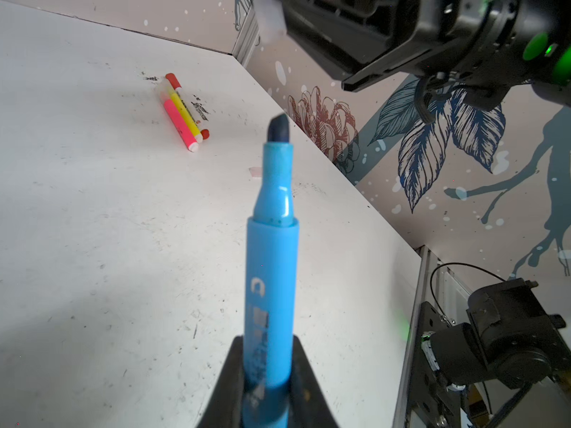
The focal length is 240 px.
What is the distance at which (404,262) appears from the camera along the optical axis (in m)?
0.523

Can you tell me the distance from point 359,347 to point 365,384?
1.47 inches

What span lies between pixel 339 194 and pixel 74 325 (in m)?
0.474

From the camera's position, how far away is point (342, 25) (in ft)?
0.435

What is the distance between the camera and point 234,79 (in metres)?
0.579

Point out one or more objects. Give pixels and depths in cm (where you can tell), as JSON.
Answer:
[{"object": "red-ended white pen", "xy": [173, 80], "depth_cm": 39.4}, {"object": "blue pen", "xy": [272, 259]}, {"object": "small whitish cap", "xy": [254, 171]}, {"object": "yellow pen", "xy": [184, 110], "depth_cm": 36.3}]

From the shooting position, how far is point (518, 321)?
29.1cm

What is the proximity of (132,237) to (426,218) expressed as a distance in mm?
625

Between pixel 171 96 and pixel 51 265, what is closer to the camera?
pixel 51 265

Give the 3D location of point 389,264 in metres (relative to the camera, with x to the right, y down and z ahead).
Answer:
(0.196, 0.090, 0.483)

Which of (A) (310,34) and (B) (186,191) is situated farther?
(B) (186,191)

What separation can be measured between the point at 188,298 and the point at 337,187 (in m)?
0.408

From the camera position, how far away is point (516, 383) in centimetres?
28.8

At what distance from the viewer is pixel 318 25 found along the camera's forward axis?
5.37 inches

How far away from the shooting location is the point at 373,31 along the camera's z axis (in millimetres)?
132

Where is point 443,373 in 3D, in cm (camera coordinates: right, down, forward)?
(20.5, 19.5, 34.1)

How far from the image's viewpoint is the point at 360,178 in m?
0.666

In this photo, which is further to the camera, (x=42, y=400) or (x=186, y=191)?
(x=186, y=191)
